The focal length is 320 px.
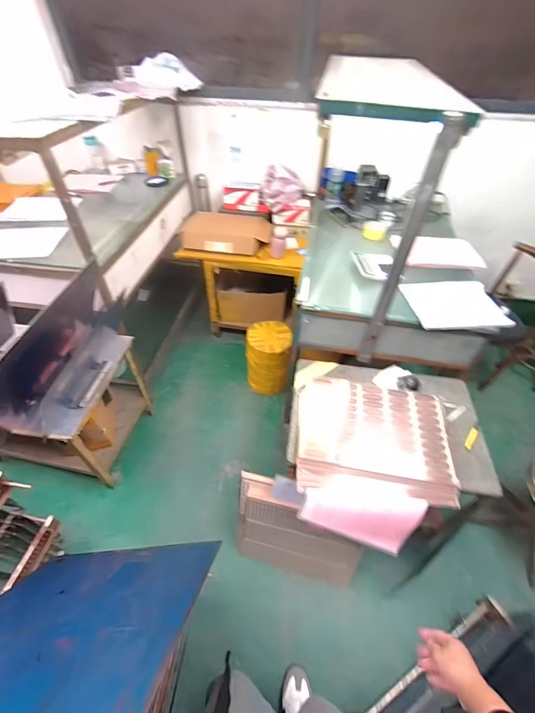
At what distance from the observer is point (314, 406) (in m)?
1.040

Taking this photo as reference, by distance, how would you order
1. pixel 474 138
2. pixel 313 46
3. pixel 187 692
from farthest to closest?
pixel 474 138 > pixel 313 46 > pixel 187 692

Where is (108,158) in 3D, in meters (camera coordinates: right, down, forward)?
(-0.835, -1.041, 1.671)

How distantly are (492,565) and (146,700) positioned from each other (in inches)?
49.50

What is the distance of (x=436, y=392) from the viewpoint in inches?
41.63

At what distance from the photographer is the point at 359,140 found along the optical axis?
1.482 m

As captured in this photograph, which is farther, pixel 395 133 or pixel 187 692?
pixel 395 133

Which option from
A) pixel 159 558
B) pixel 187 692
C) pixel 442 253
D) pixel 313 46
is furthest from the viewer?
pixel 313 46

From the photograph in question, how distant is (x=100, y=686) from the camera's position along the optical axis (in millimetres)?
394

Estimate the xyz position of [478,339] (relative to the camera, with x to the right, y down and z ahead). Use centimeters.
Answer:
(66.0, -5.3, 99.6)

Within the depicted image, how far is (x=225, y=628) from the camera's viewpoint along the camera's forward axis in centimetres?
99.5

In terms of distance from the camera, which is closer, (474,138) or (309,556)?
(309,556)

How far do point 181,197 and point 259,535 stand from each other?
155.7cm

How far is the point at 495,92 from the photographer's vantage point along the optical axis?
4.932ft

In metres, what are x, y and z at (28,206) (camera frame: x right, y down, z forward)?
(-1.037, -0.654, 1.384)

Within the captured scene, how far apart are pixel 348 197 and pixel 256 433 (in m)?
1.201

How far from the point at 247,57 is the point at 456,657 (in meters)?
2.109

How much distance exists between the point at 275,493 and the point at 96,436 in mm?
744

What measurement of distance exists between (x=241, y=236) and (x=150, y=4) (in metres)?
1.429

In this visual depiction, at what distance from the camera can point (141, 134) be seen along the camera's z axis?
1.567m

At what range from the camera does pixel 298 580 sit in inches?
43.11

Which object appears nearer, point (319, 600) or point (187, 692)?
point (187, 692)

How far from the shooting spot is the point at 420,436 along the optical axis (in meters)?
0.957
